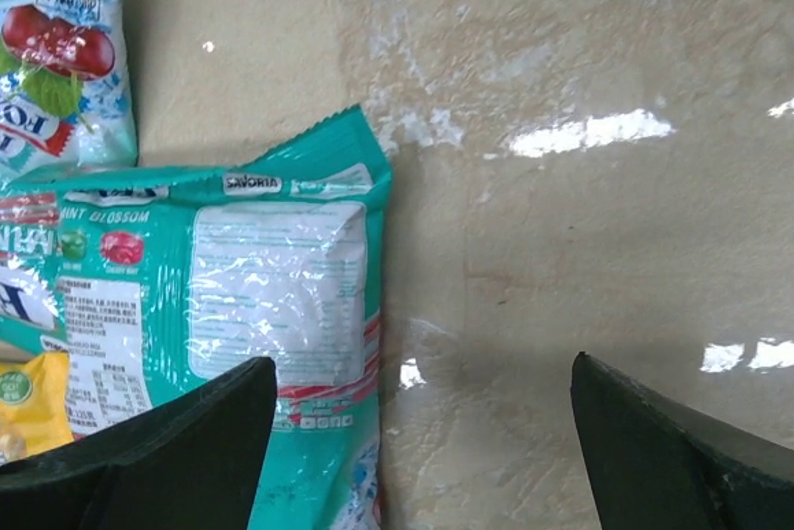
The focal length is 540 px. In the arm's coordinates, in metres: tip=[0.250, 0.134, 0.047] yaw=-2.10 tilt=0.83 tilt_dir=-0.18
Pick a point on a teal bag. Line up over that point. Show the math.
Teal bag: pixel (170, 275)
Going straight down, the gripper lands at: (458, 346)
Gap right in the image ~ -0.085 m
Gap up in the image ~ 0.024 m
Image right, in the arm's axes = (cos(yaw), sin(yaw)) = (cos(-2.10), sin(-2.10)) = (-0.505, -0.863)
Image up, in the arm's axes = (-sin(yaw), cos(yaw)) = (0.863, -0.505)
Move = gap right * image right + gap up * image up = -0.085 * (-0.505, -0.863) + 0.024 * (0.863, -0.505) = (0.064, 0.061) m
Goal = tip + move = (0.250, 0.134) + (0.064, 0.061) = (0.314, 0.195) m
Distance to move = sqrt(0.064**2 + 0.061**2) = 0.088 m
Lined up to begin with (within 0.02 m)? 0.088 >= 0.02, so no
